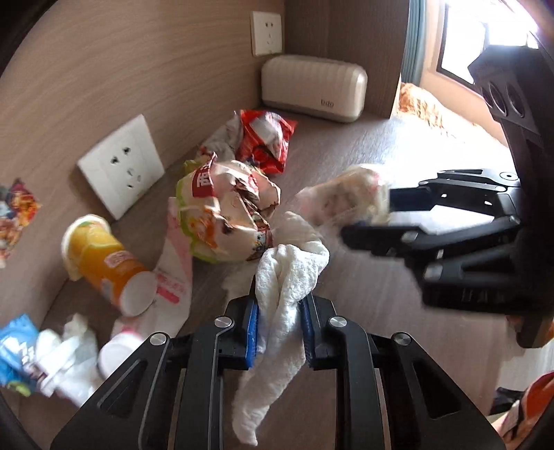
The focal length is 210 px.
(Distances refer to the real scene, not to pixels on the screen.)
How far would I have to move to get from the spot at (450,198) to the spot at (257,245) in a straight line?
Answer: ~13.7 cm.
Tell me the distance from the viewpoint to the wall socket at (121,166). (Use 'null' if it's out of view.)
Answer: ~16.7 cm.
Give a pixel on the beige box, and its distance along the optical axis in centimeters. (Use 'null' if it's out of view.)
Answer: (313,88), 26.9 cm
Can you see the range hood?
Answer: Nope.
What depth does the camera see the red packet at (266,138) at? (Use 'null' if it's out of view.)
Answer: ~17.4 cm.
